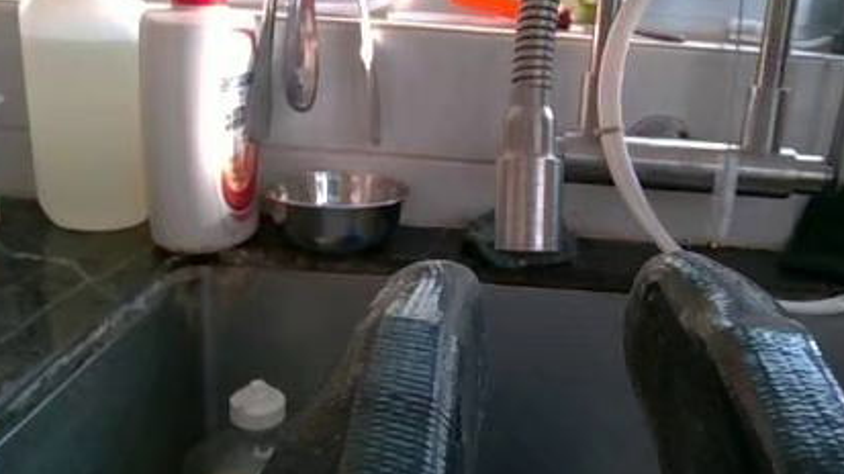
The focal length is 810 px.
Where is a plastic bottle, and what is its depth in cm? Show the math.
Pixel: (197, 41)
Edges: (139, 76), (250, 74)
Size in pixels = √((250 - 139)² + (76 - 74)²) = 111 px
Physical size ≈ 5.8 cm
Distance = focal length · physical size / size in pixels = 810 · 5.8 / 111 = 42.3 cm
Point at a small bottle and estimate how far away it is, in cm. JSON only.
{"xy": [223, 468], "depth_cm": 43.5}
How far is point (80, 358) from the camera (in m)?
0.344
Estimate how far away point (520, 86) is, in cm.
27.8
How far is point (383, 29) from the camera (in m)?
0.496
